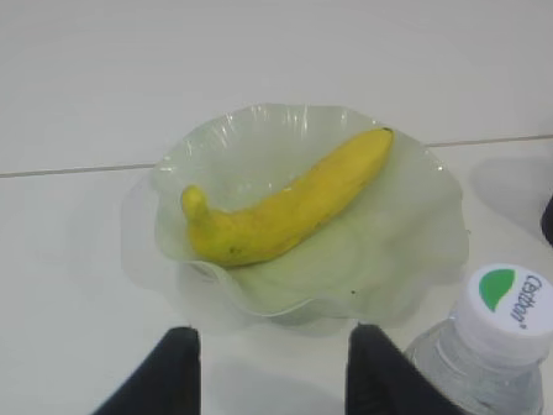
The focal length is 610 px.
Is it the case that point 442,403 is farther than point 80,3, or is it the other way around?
point 80,3

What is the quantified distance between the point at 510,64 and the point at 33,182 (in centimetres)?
51.5

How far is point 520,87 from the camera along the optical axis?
653 millimetres

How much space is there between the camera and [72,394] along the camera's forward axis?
0.358 m

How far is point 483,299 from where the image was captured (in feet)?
0.659

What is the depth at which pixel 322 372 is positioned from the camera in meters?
0.381

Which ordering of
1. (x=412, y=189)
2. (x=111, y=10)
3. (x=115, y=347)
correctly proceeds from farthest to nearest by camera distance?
(x=111, y=10), (x=412, y=189), (x=115, y=347)

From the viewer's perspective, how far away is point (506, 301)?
0.656ft

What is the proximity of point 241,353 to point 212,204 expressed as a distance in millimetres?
127

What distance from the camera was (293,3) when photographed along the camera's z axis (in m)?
0.764

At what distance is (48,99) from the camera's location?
22.78 inches

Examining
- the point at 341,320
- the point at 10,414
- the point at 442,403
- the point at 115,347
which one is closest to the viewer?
the point at 442,403

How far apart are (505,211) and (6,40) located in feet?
1.750

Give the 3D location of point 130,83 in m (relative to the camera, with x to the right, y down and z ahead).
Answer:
(-0.147, -0.125, 0.609)

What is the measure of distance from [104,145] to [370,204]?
0.240m

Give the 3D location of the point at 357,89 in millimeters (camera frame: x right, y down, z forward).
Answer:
(83, -122, 628)

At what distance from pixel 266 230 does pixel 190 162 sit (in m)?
0.083

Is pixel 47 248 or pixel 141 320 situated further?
pixel 47 248

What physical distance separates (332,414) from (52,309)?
0.195 meters

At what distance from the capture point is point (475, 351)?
0.668ft

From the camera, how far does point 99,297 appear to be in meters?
0.412

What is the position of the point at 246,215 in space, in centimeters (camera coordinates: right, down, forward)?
(-2.1, 0.6, 42.2)

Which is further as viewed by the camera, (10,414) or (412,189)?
(412,189)
